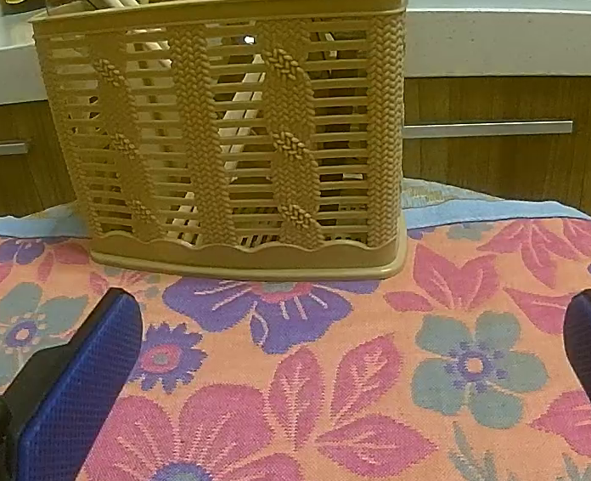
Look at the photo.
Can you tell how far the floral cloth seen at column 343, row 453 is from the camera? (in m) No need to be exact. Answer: 0.19 meters
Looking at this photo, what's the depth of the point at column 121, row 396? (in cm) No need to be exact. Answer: 22 centimeters
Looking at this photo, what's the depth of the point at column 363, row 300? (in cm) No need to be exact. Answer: 26 centimeters
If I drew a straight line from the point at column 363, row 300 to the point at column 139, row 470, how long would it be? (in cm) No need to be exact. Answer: 13 centimeters
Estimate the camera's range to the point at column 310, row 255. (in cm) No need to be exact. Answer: 27 centimeters
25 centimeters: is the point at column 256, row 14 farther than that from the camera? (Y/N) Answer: N
